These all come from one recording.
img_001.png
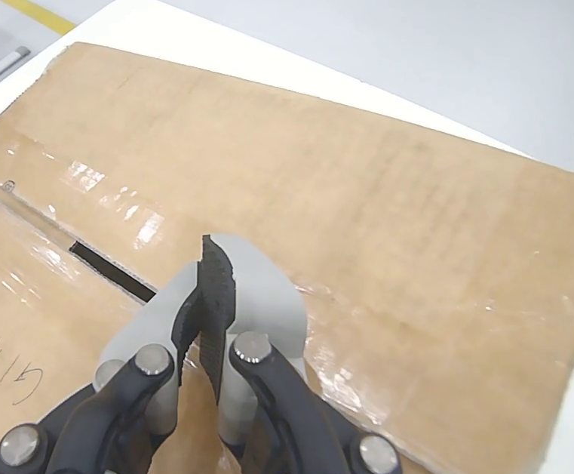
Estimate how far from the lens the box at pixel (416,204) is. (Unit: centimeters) 14.5 centimetres.
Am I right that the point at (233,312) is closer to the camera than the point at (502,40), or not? Yep.
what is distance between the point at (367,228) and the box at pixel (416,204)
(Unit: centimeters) 2.0 centimetres.
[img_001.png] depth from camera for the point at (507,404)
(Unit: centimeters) 10.7 centimetres.
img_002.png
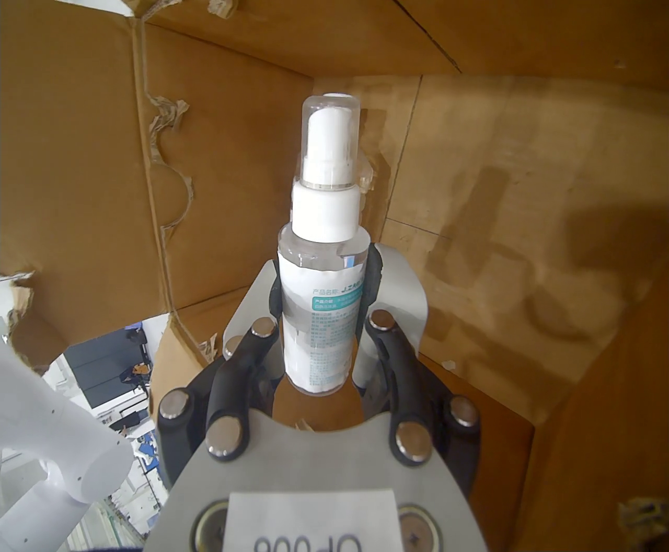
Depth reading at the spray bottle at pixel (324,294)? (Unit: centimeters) 10.0 centimetres.
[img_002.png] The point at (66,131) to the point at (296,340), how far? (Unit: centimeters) 18.6 centimetres.
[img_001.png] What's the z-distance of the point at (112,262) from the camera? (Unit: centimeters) 14.3 centimetres.
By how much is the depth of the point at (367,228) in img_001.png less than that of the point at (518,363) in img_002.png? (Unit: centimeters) 3.2 centimetres.
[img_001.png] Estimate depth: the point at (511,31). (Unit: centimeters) 142.6 centimetres.
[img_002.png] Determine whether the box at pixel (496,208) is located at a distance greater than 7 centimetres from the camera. Yep.
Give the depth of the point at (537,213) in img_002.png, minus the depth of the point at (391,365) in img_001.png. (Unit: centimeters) 3.2 centimetres.
